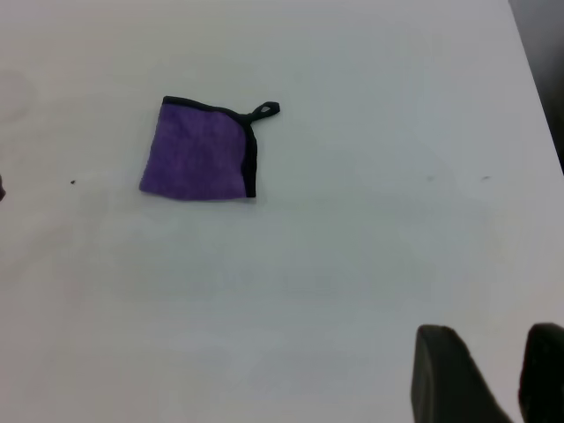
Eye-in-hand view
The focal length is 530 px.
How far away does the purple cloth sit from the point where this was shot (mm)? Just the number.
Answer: 564
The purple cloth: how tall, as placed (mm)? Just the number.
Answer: 19
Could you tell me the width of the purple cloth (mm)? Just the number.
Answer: 96
